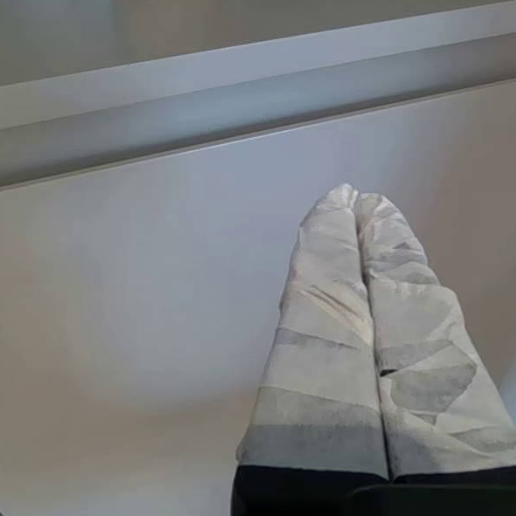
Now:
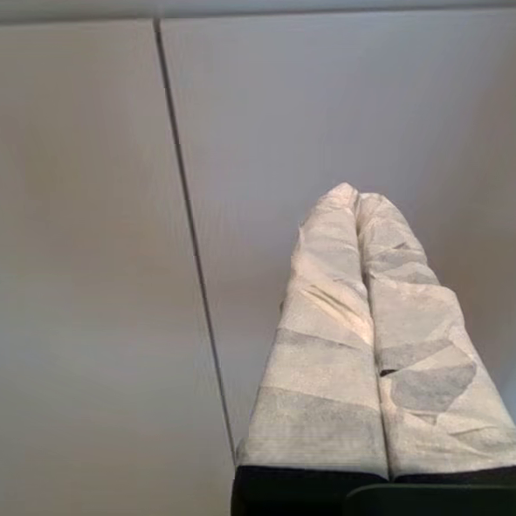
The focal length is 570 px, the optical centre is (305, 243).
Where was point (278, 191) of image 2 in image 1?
[76, 377]
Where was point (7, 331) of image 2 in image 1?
out of view
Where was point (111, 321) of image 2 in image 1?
out of view
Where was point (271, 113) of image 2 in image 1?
[28, 295]
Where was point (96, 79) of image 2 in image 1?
out of view
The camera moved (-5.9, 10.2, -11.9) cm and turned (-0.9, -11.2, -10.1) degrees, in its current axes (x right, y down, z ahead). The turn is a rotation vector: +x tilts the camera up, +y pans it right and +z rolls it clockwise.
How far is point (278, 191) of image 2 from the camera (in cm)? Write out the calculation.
Match in image 1: (76, 377)
Lens distortion: small
With the camera's turn undone = (76, 377) rotated by (0.9, 11.2, 10.1) degrees = (180, 330)
Parallax in y = 330 - 191 = 139 px
Pixels from centre = 330 - 243 = 87 px
Depth = (focal length · move down - pixels from centre · move ahead) / parallax = (570 · 10.2 - 87 · (-11.9)) / 139 = (5814 - (-1035.3)) / 139 = 6849.3 / 139 = 49.3 cm
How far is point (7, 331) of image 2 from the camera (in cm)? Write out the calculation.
Match in image 1: out of view, so can't triangulate
Estimated depth ≈ 58.9 cm
